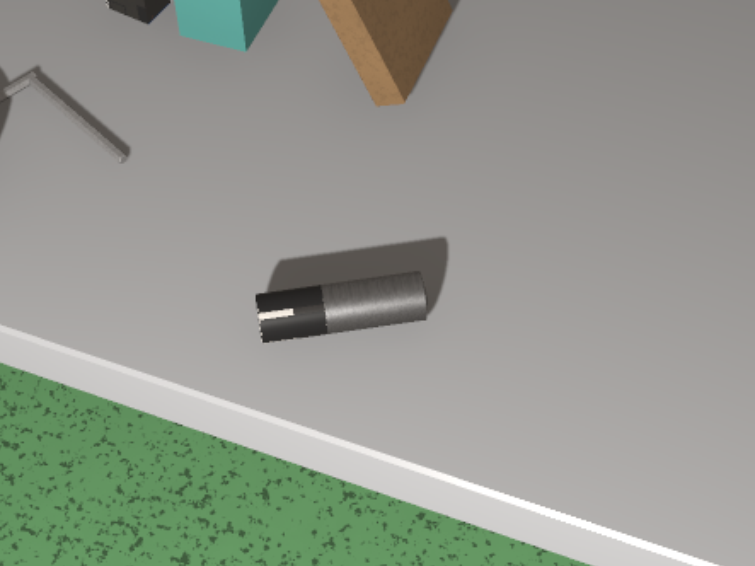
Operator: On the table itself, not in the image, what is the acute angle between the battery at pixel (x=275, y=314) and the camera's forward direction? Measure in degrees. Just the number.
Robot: 83
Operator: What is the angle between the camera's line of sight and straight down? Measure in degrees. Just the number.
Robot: 38
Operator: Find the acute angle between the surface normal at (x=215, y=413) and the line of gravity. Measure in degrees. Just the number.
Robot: 89
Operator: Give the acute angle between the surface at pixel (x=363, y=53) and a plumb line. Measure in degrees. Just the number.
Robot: 0
